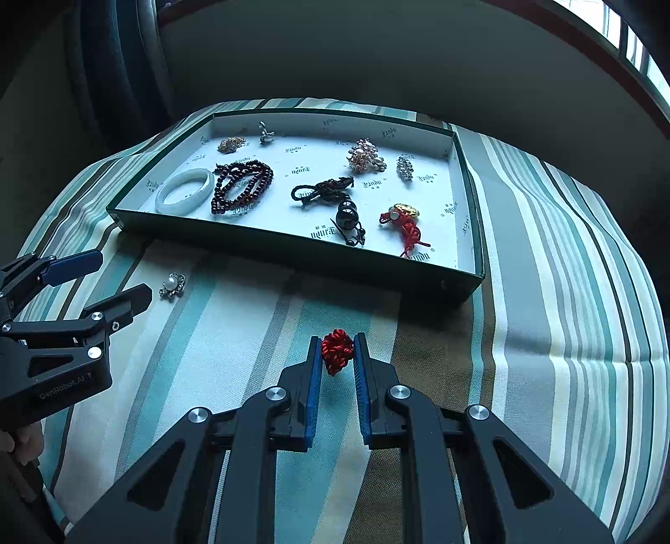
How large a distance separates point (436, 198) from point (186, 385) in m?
0.248

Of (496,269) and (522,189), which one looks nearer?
(496,269)

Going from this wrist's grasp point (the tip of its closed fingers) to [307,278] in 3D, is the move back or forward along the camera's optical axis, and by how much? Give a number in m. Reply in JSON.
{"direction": "forward", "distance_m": 0.039}

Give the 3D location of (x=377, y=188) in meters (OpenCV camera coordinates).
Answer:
(0.037, -0.084, 0.221)

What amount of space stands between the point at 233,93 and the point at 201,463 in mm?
917

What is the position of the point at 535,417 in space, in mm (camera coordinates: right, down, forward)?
(127, 88, 110)

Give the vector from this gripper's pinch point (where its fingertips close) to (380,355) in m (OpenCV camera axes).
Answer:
(0.023, 0.006, 0.011)

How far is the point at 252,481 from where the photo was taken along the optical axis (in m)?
0.042

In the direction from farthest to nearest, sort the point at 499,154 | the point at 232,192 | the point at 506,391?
the point at 499,154 > the point at 232,192 > the point at 506,391

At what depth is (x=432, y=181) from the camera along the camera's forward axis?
0.232 meters

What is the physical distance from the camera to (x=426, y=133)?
248mm

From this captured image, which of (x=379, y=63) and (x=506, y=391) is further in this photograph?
(x=379, y=63)

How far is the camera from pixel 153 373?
0.128 m

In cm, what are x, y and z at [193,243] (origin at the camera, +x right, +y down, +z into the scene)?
(-11.4, -2.9, 17.9)

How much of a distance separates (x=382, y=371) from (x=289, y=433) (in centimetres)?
4.2

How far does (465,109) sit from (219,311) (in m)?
0.733

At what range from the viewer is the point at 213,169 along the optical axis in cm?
24.7

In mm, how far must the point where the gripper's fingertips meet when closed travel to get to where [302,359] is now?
24

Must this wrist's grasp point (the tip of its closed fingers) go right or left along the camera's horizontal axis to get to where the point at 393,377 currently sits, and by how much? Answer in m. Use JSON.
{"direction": "right", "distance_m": 0.020}

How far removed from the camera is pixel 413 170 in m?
0.242

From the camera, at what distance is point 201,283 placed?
0.166m

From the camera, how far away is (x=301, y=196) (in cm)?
21.4

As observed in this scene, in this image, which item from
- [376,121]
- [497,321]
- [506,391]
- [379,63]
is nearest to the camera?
[506,391]

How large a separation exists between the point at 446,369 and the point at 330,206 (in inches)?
5.98

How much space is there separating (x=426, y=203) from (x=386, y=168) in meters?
0.062

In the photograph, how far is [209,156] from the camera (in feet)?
0.869

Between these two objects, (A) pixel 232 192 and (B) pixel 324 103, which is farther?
(B) pixel 324 103
